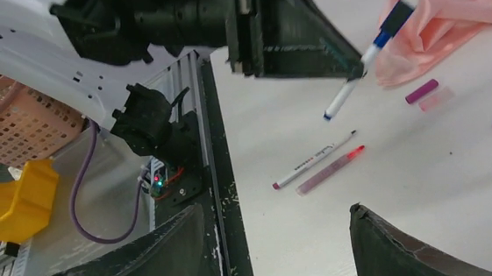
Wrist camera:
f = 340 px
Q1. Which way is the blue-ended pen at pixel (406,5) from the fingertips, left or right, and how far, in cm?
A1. 8.7 centimeters right

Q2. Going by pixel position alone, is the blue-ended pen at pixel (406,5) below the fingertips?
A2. No

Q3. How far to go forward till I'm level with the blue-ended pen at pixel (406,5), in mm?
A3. Around 150 millimeters

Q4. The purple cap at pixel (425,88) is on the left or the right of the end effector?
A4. Right

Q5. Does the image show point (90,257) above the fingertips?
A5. No

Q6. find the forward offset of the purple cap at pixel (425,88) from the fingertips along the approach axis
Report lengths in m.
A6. Around 0.271 meters

